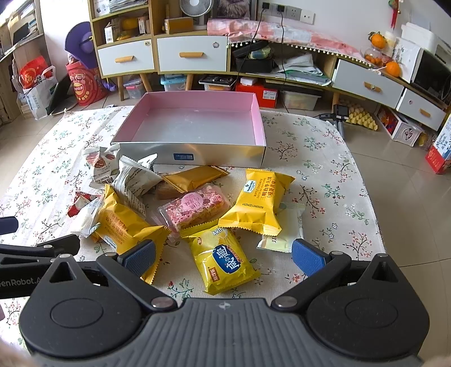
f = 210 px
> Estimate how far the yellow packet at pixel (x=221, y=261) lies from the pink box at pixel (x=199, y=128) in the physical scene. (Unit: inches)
Roughly 11.1 in.
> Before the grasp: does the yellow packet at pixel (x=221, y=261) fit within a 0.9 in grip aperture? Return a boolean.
False
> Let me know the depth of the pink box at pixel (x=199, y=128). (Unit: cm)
It's about 40.4 cm away.
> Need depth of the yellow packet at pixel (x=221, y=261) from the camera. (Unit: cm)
Close to 21.2 cm.
